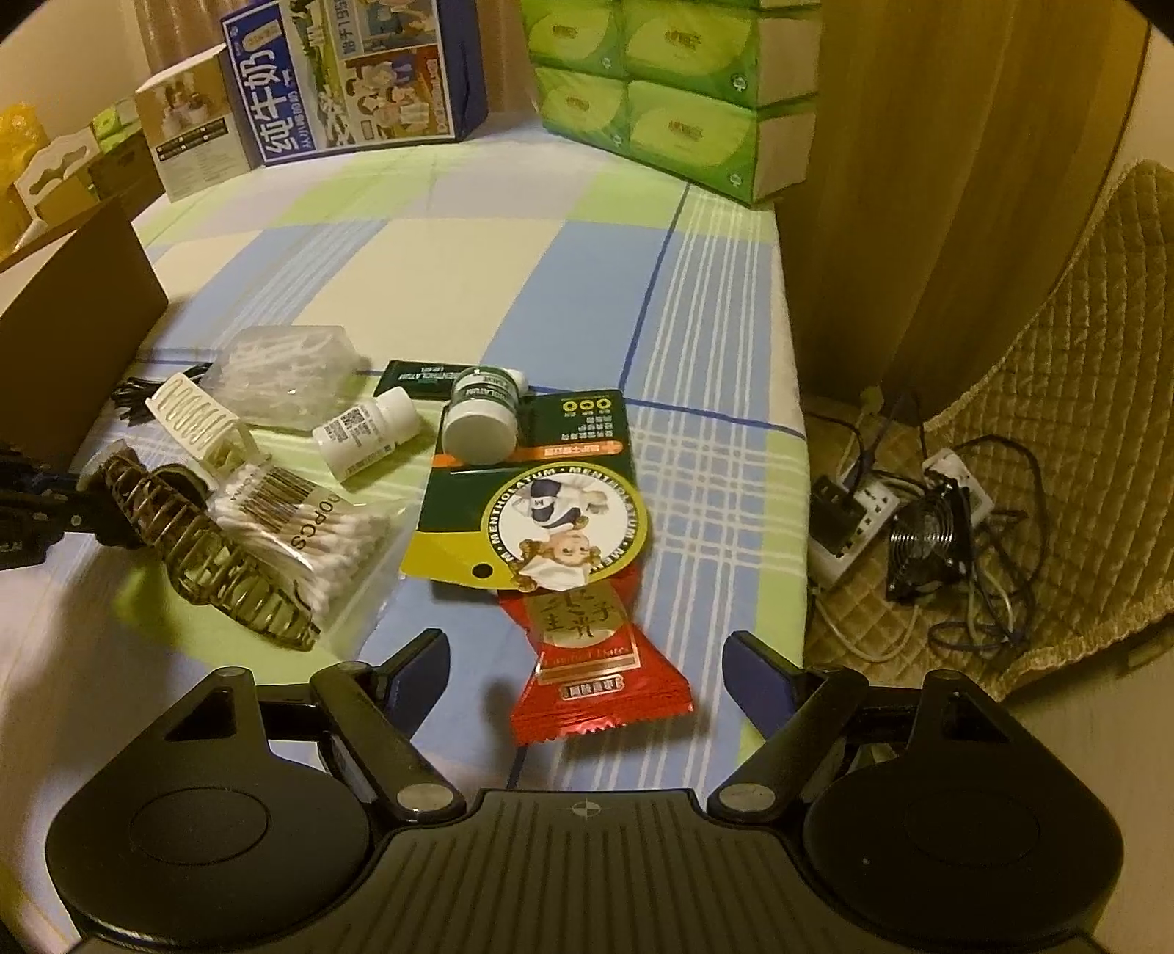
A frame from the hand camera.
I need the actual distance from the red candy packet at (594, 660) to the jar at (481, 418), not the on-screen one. 0.114 m.
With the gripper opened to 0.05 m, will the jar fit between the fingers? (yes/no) Yes.
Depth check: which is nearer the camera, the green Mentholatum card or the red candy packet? The red candy packet.
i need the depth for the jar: 0.223 m.
